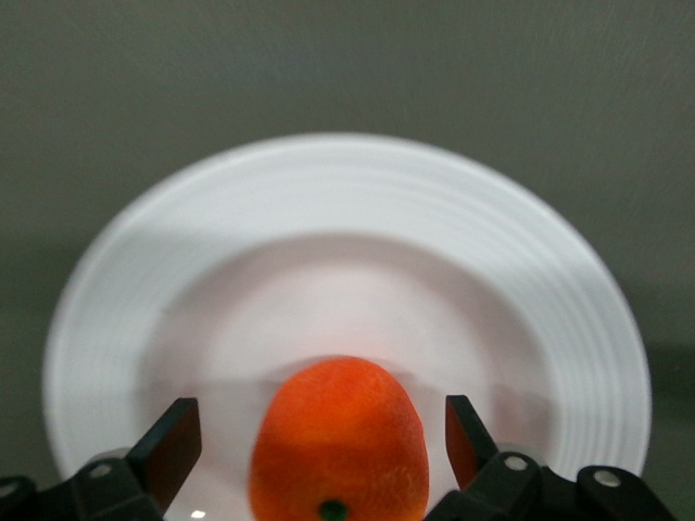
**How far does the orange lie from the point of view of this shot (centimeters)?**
12.8 cm

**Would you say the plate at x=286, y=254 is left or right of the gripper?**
Left

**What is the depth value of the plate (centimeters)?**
15.4 cm

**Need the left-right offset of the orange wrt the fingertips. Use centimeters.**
Right: 0.8 cm

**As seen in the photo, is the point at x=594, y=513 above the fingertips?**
No

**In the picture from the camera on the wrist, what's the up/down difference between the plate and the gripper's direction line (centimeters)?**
Up: 6.7 cm

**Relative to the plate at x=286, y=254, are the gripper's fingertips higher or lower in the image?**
Lower

